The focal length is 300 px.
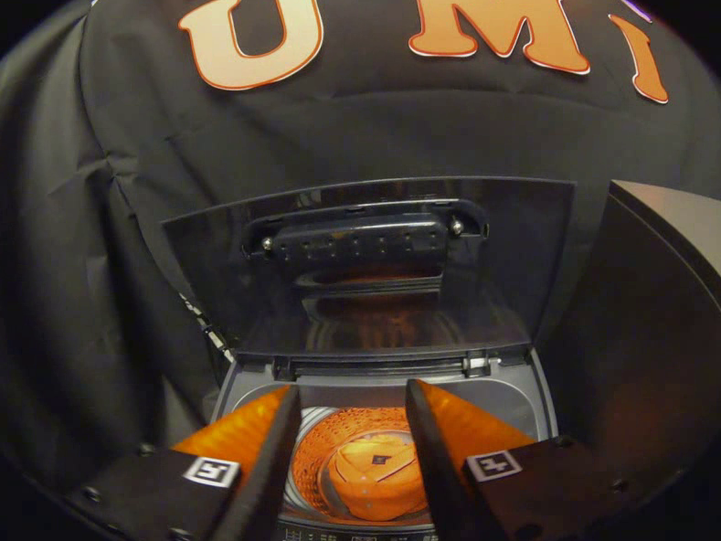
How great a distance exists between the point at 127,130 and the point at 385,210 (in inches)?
25.78

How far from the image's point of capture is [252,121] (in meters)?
0.476

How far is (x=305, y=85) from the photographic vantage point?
41.7 centimetres

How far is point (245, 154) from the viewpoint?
1.727ft

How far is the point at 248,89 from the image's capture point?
42.9cm

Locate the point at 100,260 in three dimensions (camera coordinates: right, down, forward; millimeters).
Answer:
(-569, -25, 474)

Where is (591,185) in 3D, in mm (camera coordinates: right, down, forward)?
(477, -201, 454)

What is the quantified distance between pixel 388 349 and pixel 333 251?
0.136 m

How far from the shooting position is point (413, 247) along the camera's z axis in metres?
0.202

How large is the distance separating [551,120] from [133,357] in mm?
1064

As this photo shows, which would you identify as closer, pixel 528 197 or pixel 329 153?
pixel 528 197

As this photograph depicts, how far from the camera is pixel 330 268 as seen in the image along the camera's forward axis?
0.224m

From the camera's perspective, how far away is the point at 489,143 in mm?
449

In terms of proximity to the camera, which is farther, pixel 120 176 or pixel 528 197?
pixel 120 176

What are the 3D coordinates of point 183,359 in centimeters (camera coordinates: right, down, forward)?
(-48.2, 28.0, 68.2)

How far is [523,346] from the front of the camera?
0.272m

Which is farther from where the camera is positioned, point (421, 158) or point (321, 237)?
point (421, 158)

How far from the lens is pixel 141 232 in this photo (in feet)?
1.813

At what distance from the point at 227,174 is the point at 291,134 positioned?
0.585 ft

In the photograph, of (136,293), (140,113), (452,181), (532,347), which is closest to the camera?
(452,181)

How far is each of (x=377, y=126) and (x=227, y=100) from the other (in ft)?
0.992

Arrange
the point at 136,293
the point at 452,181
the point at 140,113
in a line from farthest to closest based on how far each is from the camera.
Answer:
the point at 136,293
the point at 140,113
the point at 452,181

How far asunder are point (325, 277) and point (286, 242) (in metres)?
0.045
